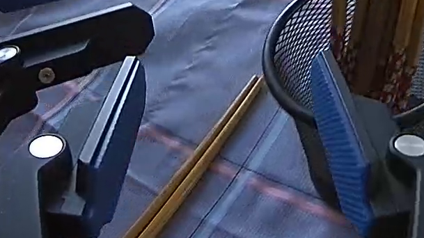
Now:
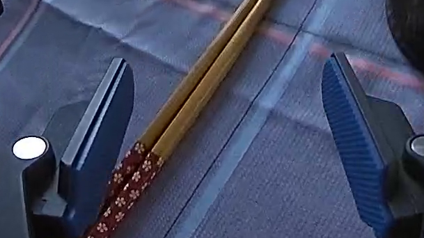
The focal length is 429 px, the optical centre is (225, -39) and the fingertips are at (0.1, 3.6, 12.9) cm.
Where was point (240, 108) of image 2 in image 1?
[194, 224]
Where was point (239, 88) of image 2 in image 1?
[194, 209]
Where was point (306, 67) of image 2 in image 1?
[244, 195]
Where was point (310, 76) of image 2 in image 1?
[246, 201]
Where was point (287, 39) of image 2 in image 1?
[232, 174]
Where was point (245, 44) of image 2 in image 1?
[201, 175]
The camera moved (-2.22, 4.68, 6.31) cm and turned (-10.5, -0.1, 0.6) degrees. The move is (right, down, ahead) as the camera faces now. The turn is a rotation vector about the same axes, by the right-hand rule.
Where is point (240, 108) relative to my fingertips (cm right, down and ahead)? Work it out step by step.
In image 1: (194, 224)
Lens distortion: too large to triangulate
Estimated depth ≈ 17.3 cm
Right of the camera ≈ 0.6 cm
Down from the camera ≈ 6.2 cm
From the fingertips = (right, down, depth) - fingertips = (0.6, 6.2, 17.3) - (0.1, 3.6, 12.9) = (0.5, 2.6, 4.4) cm
Is that point where the fingertips would close? no
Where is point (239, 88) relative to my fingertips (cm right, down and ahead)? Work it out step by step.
In image 1: (194, 209)
Lens distortion: too large to triangulate
Estimated depth ≈ 18.0 cm
Right of the camera ≈ 0.6 cm
Down from the camera ≈ 5.5 cm
From the fingertips = (right, down, depth) - fingertips = (0.6, 5.5, 18.0) - (0.1, 3.6, 12.9) = (0.5, 1.9, 5.1) cm
Is that point where the fingertips would close? no
